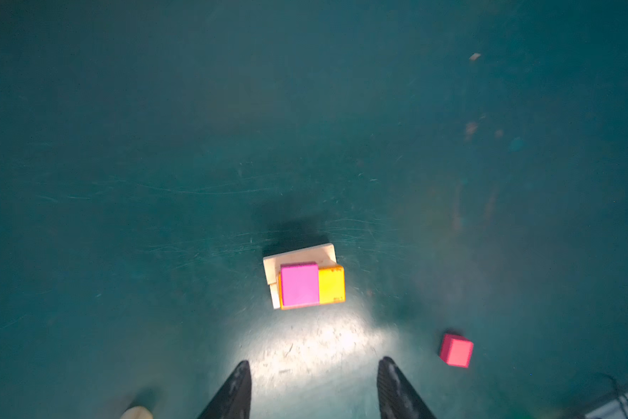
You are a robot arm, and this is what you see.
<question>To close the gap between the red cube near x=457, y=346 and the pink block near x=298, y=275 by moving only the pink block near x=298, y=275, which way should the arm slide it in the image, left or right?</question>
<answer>right</answer>
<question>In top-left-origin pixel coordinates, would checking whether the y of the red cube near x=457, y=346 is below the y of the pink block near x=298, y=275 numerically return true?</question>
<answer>no</answer>
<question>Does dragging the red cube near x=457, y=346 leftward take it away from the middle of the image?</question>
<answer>no</answer>
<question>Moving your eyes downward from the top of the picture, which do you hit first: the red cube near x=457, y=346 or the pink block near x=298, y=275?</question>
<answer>the pink block</answer>
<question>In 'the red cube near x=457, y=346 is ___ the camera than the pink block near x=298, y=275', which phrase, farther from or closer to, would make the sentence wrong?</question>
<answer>closer to</answer>
